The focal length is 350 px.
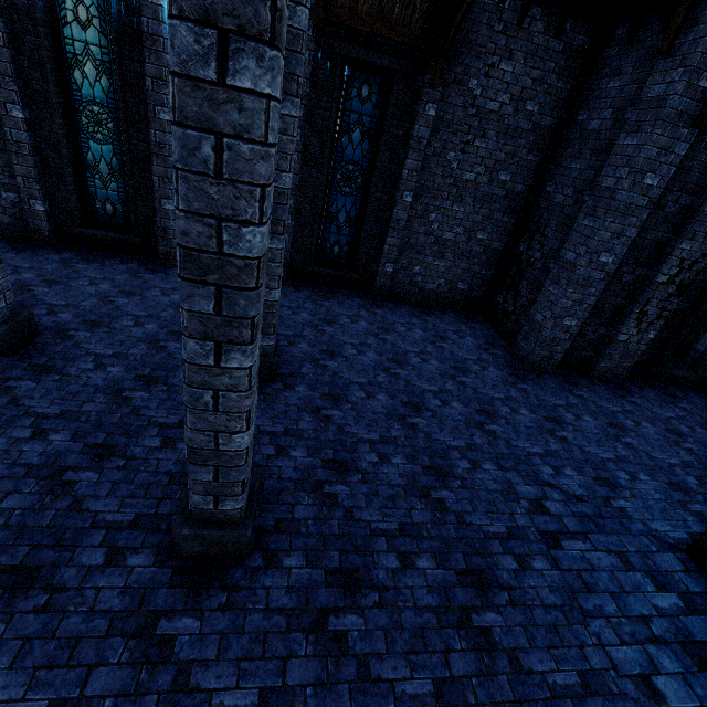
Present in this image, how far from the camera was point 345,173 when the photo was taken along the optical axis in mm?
9375

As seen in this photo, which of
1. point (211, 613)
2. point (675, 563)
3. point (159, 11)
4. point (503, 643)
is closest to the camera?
point (211, 613)

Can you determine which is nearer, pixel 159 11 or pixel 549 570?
pixel 549 570

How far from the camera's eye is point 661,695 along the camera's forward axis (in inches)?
136

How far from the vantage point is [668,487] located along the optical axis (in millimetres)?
6066

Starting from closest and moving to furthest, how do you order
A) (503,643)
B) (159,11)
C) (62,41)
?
(503,643) < (159,11) < (62,41)

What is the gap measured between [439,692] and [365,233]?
9289 millimetres

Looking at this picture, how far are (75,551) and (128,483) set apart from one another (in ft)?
2.66

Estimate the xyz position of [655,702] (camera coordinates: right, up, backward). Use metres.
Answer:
(2.89, -3.34, -3.39)

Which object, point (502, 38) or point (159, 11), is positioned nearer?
point (159, 11)

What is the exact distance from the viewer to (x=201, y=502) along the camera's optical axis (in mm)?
3240

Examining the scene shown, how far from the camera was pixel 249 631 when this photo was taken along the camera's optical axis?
3.18m

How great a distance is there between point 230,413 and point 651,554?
5.89m

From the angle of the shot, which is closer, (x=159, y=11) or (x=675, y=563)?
(x=675, y=563)

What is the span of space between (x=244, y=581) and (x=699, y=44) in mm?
9925

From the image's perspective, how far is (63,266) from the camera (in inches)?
328

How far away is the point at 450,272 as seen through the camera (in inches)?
420

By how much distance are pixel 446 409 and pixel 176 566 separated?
4.85 metres

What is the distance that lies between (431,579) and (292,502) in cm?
180

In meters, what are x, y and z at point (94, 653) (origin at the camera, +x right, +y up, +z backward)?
(-2.09, -2.42, -2.85)

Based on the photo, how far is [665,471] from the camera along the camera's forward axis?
644cm

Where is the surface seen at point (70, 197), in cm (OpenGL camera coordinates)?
(-703, 388, -877)

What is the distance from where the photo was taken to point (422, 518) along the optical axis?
454cm
